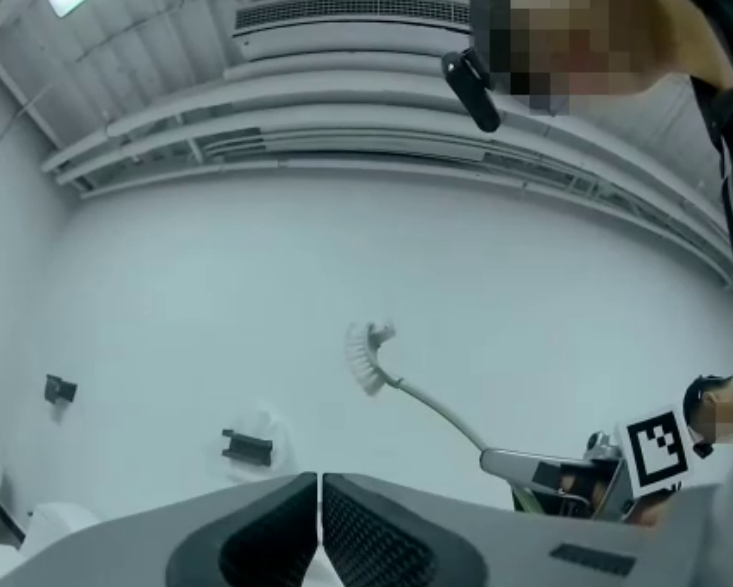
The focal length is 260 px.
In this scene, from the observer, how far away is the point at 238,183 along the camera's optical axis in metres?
1.454

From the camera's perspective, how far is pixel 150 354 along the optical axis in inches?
34.80

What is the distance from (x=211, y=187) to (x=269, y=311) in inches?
40.92

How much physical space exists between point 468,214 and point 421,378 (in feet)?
3.044

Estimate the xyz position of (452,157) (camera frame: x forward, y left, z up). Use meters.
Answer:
(1.484, -0.511, 0.792)

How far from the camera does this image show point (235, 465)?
71.3cm

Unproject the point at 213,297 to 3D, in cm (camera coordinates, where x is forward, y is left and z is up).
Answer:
(104.7, 68.5, 0.1)

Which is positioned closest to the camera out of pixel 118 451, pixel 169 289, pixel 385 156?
pixel 118 451

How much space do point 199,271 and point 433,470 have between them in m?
1.330

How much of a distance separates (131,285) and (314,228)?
1.034 metres

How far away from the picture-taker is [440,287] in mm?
1142

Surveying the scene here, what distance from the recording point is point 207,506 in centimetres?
5.6

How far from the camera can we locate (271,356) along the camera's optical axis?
930mm

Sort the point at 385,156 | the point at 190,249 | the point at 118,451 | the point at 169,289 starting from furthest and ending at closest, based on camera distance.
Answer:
the point at 385,156 > the point at 190,249 > the point at 169,289 > the point at 118,451

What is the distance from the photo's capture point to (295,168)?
1528 mm

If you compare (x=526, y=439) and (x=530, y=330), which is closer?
(x=526, y=439)

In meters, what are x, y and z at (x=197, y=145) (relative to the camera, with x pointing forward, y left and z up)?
(1.328, 0.975, 0.960)

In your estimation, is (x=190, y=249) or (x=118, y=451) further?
(x=190, y=249)

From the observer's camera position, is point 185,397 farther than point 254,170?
No

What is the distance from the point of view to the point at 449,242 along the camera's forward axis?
1277 mm

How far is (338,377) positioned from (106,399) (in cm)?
110.1

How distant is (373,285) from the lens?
3.677 feet

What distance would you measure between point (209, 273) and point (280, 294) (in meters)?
0.395
